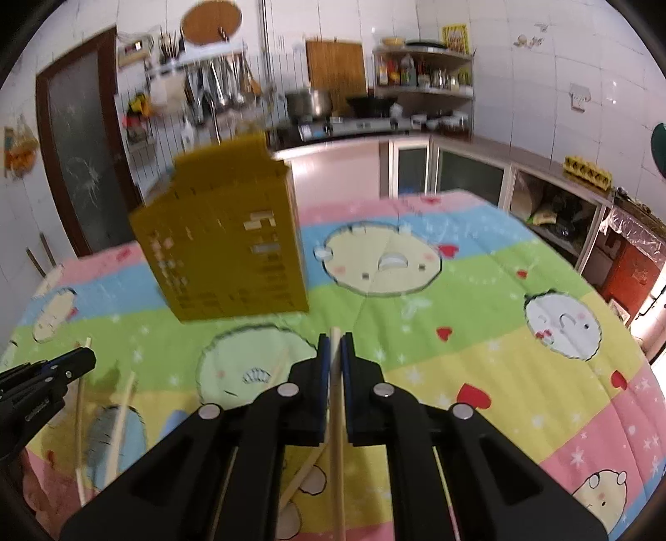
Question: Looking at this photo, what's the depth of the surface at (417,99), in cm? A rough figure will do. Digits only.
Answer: 166

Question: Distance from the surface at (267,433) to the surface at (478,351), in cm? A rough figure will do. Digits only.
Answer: 19

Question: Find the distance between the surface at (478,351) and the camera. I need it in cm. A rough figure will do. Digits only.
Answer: 18

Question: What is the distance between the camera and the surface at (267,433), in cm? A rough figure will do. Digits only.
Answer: 5

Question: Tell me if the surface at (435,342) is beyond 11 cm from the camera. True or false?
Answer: True.

